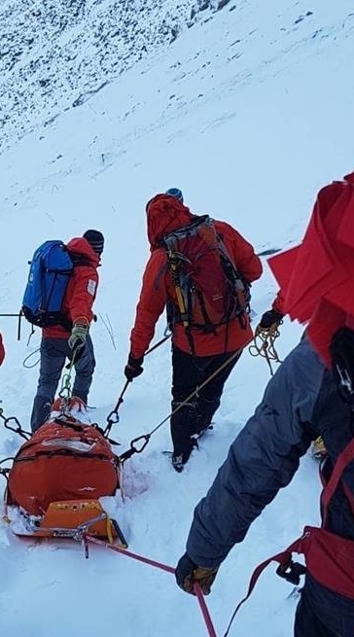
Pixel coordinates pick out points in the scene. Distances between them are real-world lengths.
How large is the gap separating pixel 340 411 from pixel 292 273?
36 centimetres

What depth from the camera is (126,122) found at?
16032mm

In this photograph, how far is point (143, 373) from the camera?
270 inches

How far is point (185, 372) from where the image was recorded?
4894 millimetres

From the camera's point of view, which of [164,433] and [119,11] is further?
[119,11]

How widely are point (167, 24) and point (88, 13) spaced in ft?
17.0

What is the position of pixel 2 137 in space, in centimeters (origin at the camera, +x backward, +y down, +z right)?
(-1923, -480, -465)

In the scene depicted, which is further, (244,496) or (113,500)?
(113,500)

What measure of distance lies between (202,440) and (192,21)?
673 inches

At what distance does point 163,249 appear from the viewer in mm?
4479

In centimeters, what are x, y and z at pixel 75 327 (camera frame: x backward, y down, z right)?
(-516, 6, -72)

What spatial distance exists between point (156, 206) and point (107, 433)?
187 cm

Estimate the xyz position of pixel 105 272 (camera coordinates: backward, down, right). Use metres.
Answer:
(-9.77, -0.61, -0.96)

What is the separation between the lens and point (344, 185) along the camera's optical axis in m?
1.64

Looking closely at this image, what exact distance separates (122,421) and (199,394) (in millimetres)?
1295

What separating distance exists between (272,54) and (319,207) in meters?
14.0

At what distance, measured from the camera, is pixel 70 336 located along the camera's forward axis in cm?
533

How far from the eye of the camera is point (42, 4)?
2694 cm

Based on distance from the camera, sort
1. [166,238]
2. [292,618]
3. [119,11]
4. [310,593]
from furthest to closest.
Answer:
1. [119,11]
2. [166,238]
3. [292,618]
4. [310,593]

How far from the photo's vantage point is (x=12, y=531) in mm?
4251

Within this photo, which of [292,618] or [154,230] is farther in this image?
[154,230]

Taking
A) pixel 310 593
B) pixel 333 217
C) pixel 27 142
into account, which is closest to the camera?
pixel 333 217

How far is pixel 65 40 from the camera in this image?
23.5 metres
